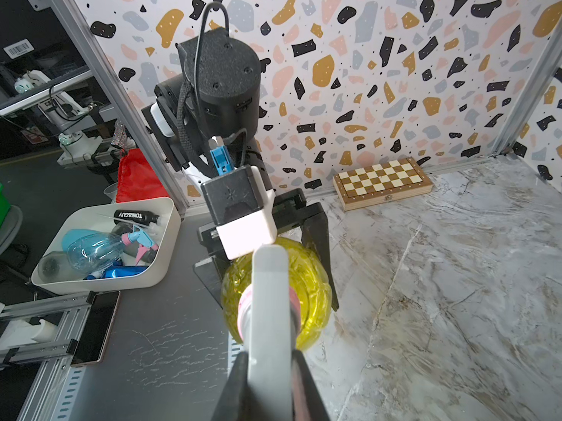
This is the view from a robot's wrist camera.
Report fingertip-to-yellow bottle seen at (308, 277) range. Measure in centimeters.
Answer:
11.4 cm.
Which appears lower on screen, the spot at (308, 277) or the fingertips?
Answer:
The fingertips.
